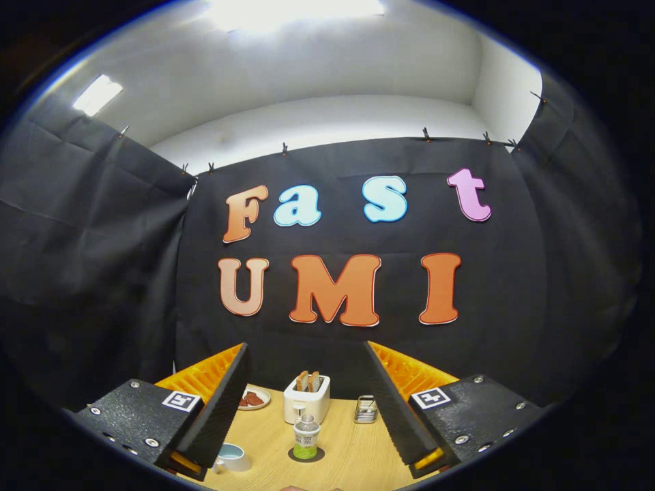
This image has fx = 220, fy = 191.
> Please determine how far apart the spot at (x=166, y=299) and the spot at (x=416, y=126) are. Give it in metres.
2.399 metres.
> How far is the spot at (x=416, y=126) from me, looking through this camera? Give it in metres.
1.633 metres.
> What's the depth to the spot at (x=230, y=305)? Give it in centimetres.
91.8 centimetres.
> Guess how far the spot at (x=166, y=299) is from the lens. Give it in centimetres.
93.6 centimetres.
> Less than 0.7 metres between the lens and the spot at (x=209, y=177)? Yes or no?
No.
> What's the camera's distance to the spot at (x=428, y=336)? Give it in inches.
26.6 inches.
